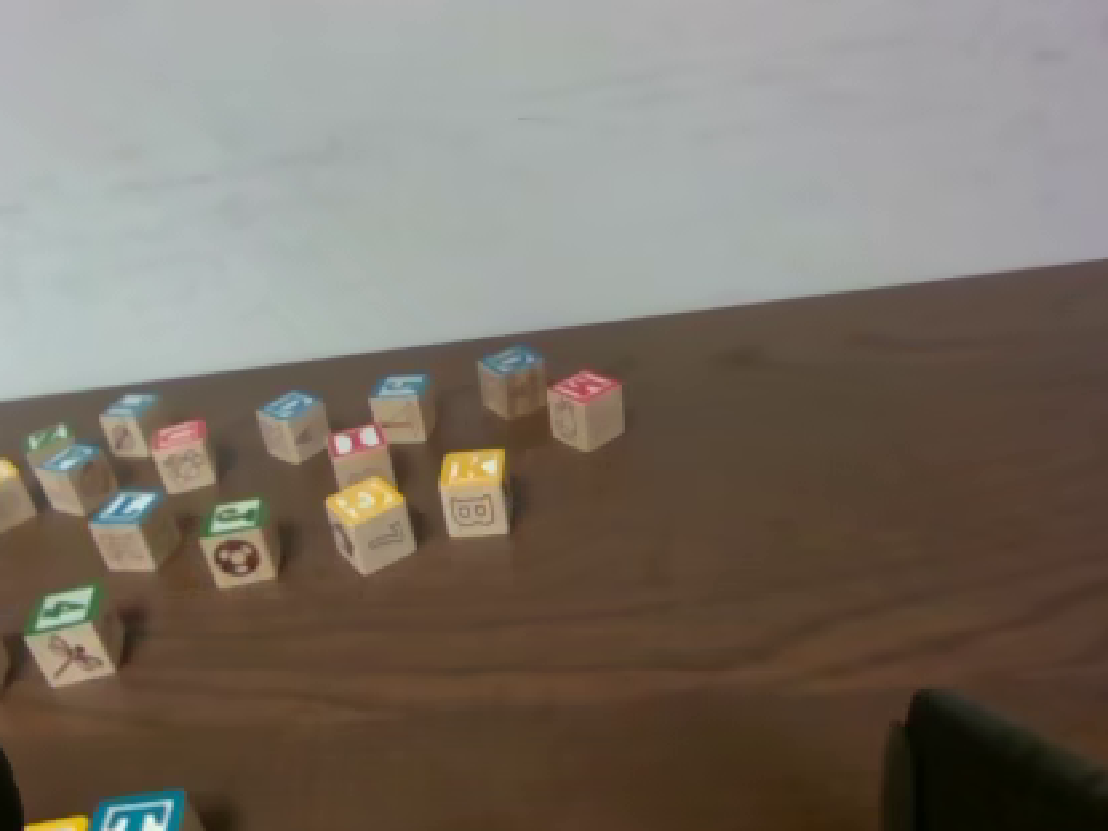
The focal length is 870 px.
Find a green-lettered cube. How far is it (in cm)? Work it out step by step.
Location: (76, 631)
Edge pixels: (63, 593), (85, 681)
Apparent span = √((85 - 63)² + (681 - 593)²) = 91 px
True span ≈ 4.0 cm
Depth = focal length · true span / apparent span = 870 · 4.0 / 91 = 38.2 cm
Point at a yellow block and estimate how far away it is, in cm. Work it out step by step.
Location: (372, 495)
Edge pixels: (335, 515), (393, 486)
Apparent span = √((393 - 335)² + (515 - 486)²) = 65 px
True span ≈ 3.0 cm
Depth = focal length · true span / apparent span = 870 · 3.0 / 65 = 40.2 cm
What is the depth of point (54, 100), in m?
0.557
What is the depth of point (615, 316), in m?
0.605
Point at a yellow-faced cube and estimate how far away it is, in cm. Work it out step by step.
Location: (473, 468)
Edge pixels: (470, 453), (478, 536)
Apparent span = √((478 - 470)² + (536 - 453)²) = 83 px
True span ≈ 4.0 cm
Depth = focal length · true span / apparent span = 870 · 4.0 / 83 = 41.9 cm
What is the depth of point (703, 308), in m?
0.597
